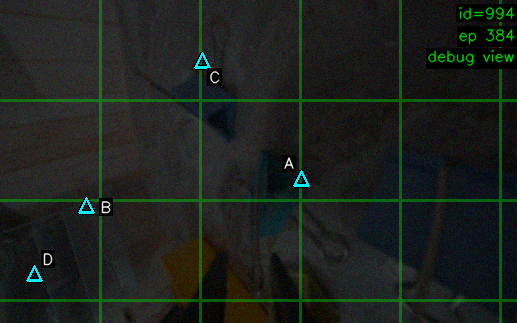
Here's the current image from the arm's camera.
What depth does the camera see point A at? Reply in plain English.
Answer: The camera is separated from point A by 10.5cm.
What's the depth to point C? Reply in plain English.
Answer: The z-distance from the camera to point C is 14.2cm.
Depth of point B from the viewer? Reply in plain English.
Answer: The depth at point B is 62.5cm.
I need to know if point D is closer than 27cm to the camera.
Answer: No.
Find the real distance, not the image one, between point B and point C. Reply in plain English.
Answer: Point C lies at a distance from point B of about 74.4cm.
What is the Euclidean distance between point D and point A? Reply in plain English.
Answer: The distance of point D from point A is about 89.9cm.
